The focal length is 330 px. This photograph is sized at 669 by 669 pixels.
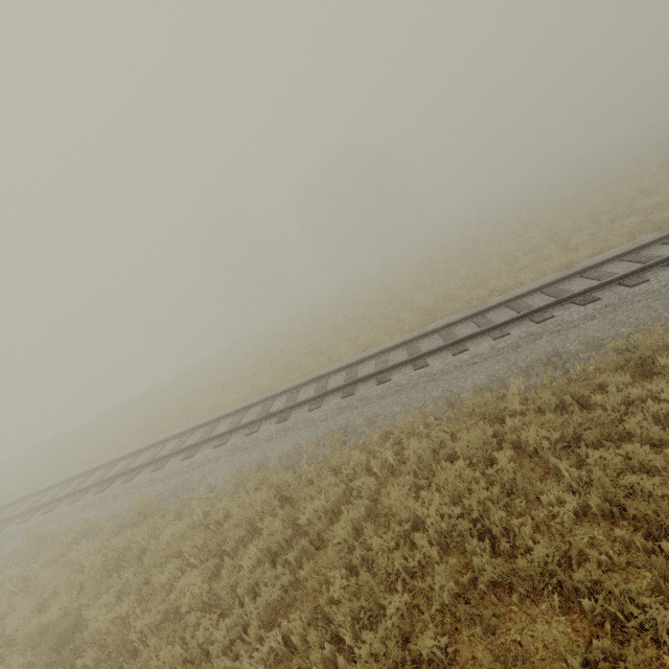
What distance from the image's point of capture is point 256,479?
27.3ft

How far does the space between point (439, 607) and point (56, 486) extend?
16721 mm

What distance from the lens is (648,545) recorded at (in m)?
3.71

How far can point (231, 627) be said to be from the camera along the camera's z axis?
5020 millimetres

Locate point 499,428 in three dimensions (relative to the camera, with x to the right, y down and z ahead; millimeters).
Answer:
(3009, 1710, 6113)

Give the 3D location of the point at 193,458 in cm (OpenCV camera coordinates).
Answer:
(-436, 384, 1038)

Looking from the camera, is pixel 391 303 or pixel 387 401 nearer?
pixel 387 401

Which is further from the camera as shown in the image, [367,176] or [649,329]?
[367,176]

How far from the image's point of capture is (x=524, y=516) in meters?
4.78

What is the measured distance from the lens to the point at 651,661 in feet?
9.97

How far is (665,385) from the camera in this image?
5.18 m

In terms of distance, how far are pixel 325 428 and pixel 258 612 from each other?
4.11 meters

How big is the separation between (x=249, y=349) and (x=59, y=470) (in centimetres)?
1319

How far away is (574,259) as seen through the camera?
1142 cm

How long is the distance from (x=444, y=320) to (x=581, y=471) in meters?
7.73

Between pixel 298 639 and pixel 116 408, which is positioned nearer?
pixel 298 639

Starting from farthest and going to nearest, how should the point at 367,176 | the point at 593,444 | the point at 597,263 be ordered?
the point at 367,176
the point at 597,263
the point at 593,444

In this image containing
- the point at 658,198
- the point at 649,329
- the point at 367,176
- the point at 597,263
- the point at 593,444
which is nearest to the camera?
the point at 593,444

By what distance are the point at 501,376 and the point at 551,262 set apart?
7.93m
